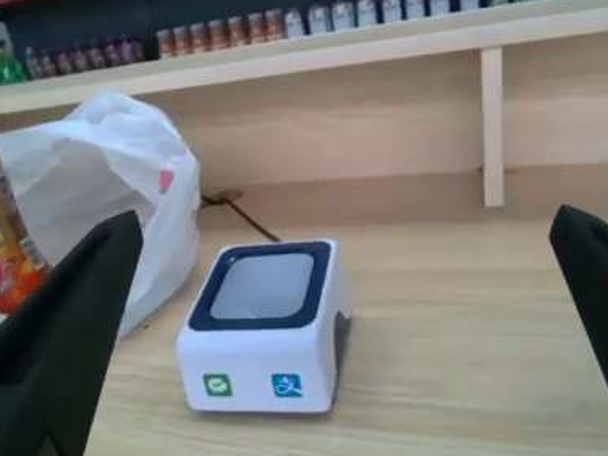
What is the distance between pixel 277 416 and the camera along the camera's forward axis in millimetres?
368

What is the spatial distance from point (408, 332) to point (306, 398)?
0.371 ft

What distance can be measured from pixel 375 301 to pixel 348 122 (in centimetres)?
29.7

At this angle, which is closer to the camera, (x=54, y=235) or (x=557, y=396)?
(x=557, y=396)

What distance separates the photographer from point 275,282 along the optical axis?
0.390 m

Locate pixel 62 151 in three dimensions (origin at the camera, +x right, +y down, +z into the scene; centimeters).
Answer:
(-27.7, -8.7, 62.4)

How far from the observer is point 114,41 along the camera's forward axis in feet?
7.020

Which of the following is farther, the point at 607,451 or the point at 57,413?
the point at 607,451

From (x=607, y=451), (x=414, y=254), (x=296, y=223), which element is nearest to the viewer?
(x=607, y=451)

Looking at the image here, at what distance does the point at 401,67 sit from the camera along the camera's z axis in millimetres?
630

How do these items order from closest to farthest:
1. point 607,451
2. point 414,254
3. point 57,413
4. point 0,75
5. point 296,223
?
point 57,413 → point 607,451 → point 414,254 → point 296,223 → point 0,75

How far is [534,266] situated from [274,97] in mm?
394

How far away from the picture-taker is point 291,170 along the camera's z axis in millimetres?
745

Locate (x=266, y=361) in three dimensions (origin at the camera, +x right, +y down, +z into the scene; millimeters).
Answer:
(-24, 86, 343)

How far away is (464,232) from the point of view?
0.534m

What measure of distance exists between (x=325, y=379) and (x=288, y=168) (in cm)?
44.0

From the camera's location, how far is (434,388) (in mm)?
363

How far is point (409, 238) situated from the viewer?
547mm

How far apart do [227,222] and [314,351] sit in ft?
1.183

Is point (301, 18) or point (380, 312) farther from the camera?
point (301, 18)

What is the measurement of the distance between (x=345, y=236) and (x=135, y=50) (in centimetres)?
184.7

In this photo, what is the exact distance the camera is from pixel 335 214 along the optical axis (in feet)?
2.080

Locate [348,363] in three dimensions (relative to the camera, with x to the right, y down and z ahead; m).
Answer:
(0.034, 0.102, 0.401)
